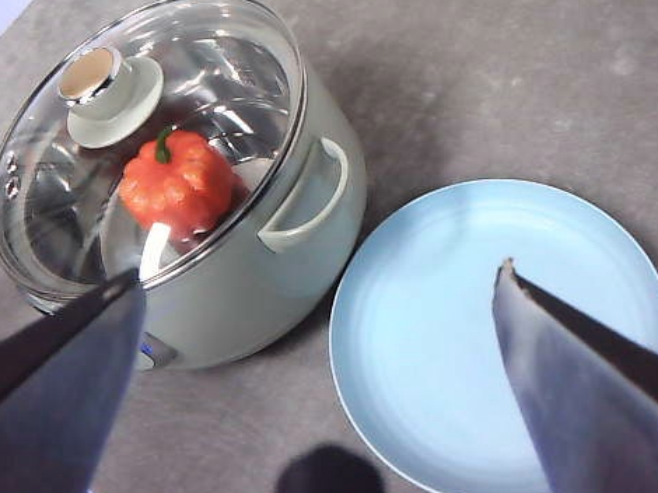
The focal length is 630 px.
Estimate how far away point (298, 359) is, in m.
0.439
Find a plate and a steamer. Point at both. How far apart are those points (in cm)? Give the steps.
Plate: pixel (478, 376), depth: about 38.5 cm
Steamer: pixel (283, 250), depth: about 37.0 cm
Gap across the image: about 14.1 cm
Depth gap = 38.5 - 37.0 = 1.5 cm
Straight-line distance = sqrt(gap across the image^2 + depth gap^2) = sqrt(14.1^2 + 1.5^2) = 14.2 cm
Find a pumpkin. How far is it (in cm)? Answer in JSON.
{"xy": [179, 182], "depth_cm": 43.0}
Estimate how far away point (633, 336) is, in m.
0.362
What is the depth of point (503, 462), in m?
0.352
